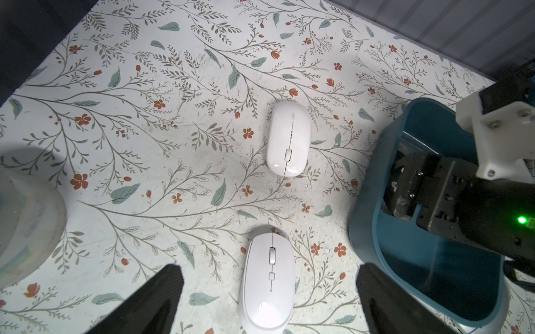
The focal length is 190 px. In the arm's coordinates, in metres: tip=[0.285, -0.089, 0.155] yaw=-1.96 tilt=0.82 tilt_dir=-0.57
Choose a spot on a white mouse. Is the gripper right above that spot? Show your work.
White mouse: at (268, 283)
Going straight down, the gripper lands at: (245, 252)
Offset right in the image: about 0.025 m
Offset up in the image: about -0.030 m
Image right, in the arm's axes = (cos(yaw), sin(yaw)) = (cos(-1.96), sin(-1.96)) = (-0.379, -0.925)
Image up, in the arm's axes = (-sin(yaw), cos(yaw)) = (0.925, -0.379)
Move = offset right * image right + offset up * image up = 0.025 * (-0.379, -0.925) + (-0.030) * (0.925, -0.379) = (-0.037, -0.012) m
New position = tip + move = (0.285, -0.089) + (-0.037, -0.012) = (0.248, -0.101) m
Length of the move = sqrt((-0.037)^2 + (-0.012)^2) = 0.039 m
Lined up (within 0.02 m)? 0.039 >= 0.02, so no
